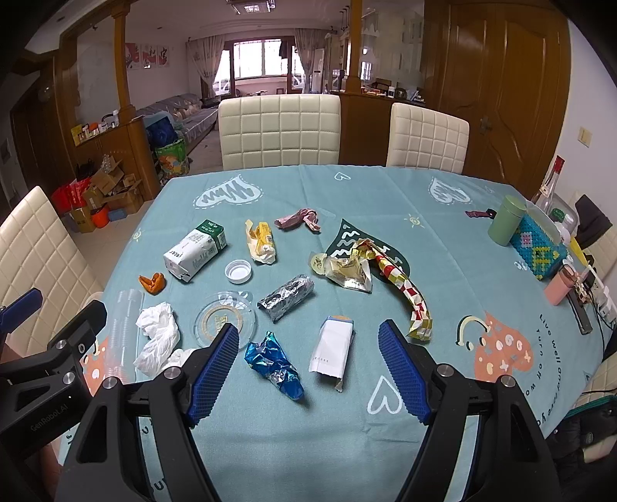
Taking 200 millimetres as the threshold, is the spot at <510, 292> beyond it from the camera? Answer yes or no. yes
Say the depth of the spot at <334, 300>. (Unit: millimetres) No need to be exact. 325
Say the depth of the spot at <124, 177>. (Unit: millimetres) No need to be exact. 1663
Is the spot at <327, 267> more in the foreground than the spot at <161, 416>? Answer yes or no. no
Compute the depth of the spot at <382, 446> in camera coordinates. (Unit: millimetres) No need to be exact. 187
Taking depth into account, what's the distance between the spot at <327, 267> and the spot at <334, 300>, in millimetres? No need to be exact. 48
